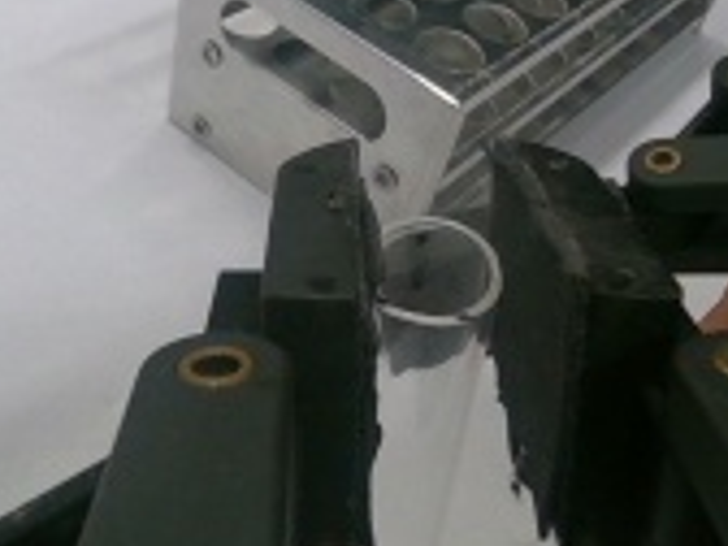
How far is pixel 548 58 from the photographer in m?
0.28

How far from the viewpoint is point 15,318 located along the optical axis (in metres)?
0.26

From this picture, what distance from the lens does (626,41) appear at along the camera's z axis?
34.4 cm

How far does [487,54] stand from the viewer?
0.847ft

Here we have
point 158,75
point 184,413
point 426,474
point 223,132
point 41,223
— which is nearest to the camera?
point 184,413

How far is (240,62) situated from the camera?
0.933 ft

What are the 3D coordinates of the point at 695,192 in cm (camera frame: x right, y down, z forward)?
(4.2, -1.0, 12.1)

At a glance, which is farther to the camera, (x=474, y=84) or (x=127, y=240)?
(x=127, y=240)

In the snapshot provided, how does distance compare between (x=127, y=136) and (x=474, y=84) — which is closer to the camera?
(x=474, y=84)

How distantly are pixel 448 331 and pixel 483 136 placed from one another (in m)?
0.16

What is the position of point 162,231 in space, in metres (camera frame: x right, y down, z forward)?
(-0.062, -0.013, 0.288)

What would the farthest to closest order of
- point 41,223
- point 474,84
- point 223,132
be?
point 223,132
point 41,223
point 474,84

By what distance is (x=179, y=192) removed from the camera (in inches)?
11.81

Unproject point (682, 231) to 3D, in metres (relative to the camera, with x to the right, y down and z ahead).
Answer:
(0.045, -0.006, 0.134)

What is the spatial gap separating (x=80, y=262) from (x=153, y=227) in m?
0.03

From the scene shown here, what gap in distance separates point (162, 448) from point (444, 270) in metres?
0.07

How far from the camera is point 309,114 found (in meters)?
0.28

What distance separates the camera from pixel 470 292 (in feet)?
0.41

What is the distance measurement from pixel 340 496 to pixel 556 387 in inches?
0.83

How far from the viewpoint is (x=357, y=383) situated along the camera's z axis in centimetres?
8.1

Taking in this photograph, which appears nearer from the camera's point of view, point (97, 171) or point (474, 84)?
point (474, 84)

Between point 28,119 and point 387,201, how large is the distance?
12.8 centimetres

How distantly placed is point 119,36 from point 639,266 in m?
0.30
